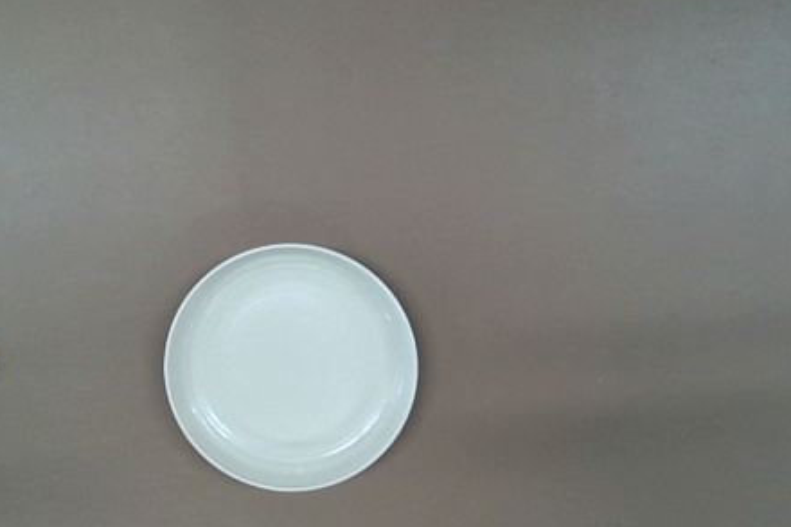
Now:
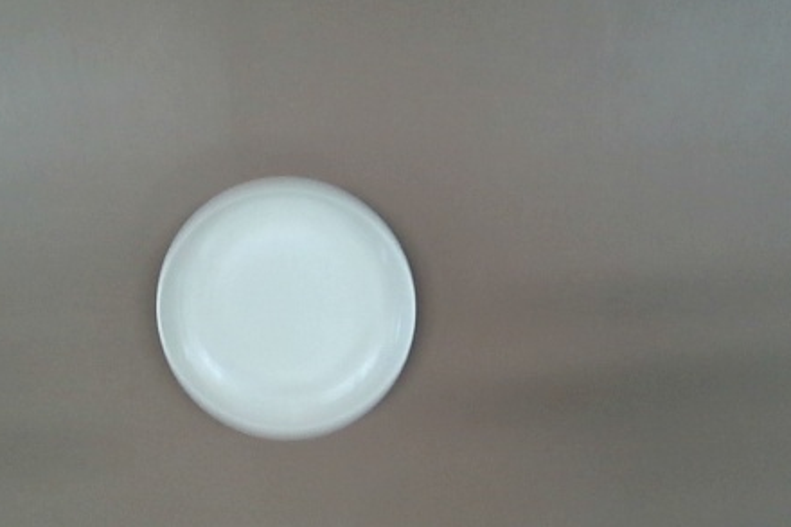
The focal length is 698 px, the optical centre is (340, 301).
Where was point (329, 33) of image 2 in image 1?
[333, 103]
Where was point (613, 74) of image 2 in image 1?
[605, 141]
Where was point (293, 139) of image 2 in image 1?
[298, 203]
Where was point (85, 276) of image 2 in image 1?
[95, 335]
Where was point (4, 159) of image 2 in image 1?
[19, 223]
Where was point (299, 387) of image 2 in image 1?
[303, 444]
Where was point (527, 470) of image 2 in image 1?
[529, 525]
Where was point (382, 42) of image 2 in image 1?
[382, 112]
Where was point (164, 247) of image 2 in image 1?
[172, 307]
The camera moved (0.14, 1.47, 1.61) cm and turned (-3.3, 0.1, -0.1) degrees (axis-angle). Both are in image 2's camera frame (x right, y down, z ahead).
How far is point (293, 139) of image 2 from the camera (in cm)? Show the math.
Same point in image 1: (298, 203)
Lens distortion: small
Without the rotation = (298, 203) rotated by (3.3, -0.1, 0.1) degrees = (297, 162)
Disparity in y = 162 - 139 = 23 px
Pixels from centre = 162 - 301 = -139 px
Depth = (focal length * move down - pixels from centre * move ahead) / disparity = (698 * 1.47 - (-139) * 1.61) / 23 = (1026.06 - (-223.79)) / 23 = 1249.85 / 23 = 54.3 cm
